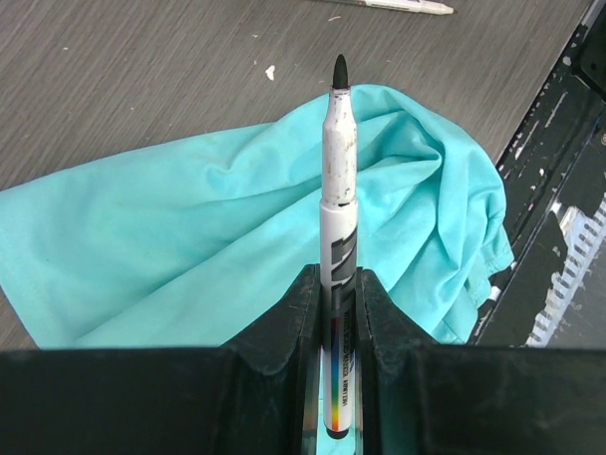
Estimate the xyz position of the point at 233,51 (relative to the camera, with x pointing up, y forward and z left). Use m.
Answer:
(0.124, 0.307, 0.048)

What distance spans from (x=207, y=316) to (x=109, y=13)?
0.21m

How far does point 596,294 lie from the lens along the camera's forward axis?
0.37m

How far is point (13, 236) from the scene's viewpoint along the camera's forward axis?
0.904ft

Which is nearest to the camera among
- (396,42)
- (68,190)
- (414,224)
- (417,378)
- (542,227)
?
(417,378)

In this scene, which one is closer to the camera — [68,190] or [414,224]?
[68,190]

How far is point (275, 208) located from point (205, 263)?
6.0 centimetres

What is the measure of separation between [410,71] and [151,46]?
0.19 meters

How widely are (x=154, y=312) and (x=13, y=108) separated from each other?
156 mm

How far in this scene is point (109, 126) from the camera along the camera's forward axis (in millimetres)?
294

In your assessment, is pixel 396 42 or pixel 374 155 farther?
pixel 396 42

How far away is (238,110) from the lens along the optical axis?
12.17 inches

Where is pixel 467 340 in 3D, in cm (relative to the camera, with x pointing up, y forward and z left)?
(-9.1, 33.6, -13.3)

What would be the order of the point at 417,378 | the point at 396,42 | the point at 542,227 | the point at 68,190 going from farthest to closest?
the point at 542,227 > the point at 396,42 > the point at 68,190 > the point at 417,378

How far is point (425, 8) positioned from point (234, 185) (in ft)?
0.67

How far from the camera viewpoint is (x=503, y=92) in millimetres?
348

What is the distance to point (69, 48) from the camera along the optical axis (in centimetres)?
28.8

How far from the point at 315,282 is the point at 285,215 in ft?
0.56

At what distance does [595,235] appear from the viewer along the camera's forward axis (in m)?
0.37

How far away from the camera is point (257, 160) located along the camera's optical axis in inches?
11.32

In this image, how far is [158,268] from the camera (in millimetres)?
291

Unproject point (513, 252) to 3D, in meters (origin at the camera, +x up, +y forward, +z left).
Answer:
(-0.022, 0.351, -0.179)

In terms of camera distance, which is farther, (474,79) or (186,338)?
(474,79)
